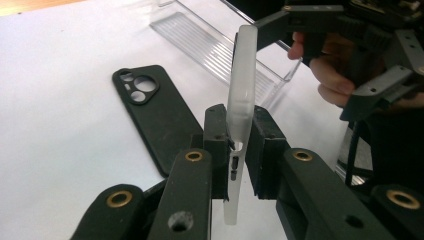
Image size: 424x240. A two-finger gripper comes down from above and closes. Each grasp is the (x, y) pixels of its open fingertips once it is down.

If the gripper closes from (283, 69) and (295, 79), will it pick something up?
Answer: Yes

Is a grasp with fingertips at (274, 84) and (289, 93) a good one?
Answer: No

